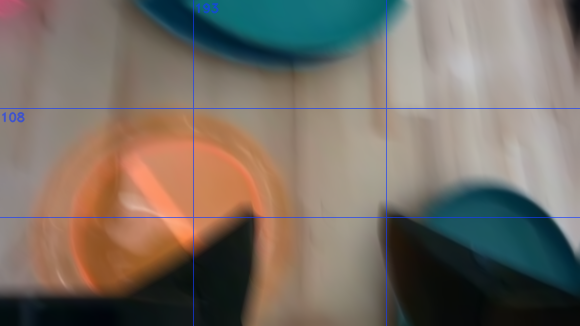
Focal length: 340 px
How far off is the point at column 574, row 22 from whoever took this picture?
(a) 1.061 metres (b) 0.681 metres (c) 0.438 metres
c
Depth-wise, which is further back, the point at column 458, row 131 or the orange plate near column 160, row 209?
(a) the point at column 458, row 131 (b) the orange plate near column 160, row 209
a
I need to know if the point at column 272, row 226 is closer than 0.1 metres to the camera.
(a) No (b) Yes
a
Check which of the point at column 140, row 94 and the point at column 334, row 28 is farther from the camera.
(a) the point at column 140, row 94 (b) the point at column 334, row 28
b
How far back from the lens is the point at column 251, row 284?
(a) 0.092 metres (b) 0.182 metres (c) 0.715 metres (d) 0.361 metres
a
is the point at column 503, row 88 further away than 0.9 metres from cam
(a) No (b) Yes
a
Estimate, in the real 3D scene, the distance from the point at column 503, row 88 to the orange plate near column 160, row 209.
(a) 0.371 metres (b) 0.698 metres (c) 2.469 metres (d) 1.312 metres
a
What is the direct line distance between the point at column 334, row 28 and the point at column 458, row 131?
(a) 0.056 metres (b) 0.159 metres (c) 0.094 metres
b
